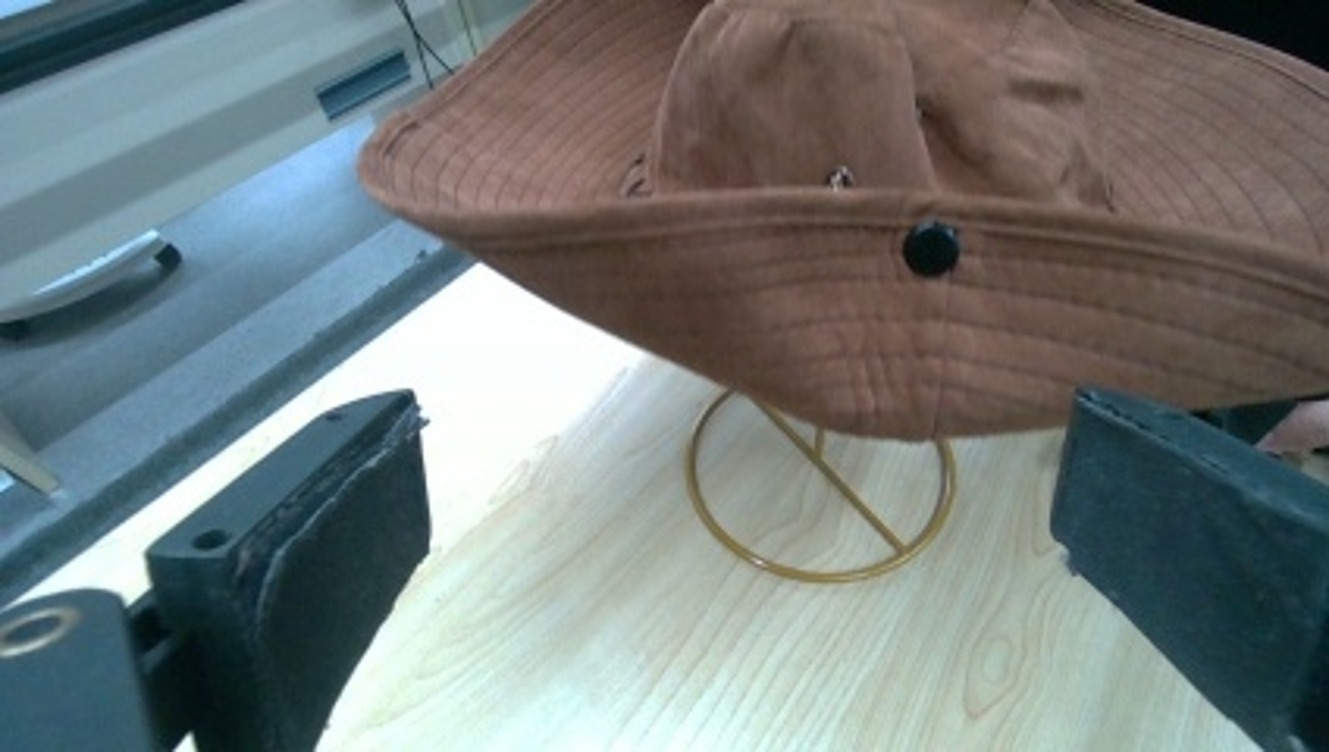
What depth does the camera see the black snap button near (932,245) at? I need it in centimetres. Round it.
16

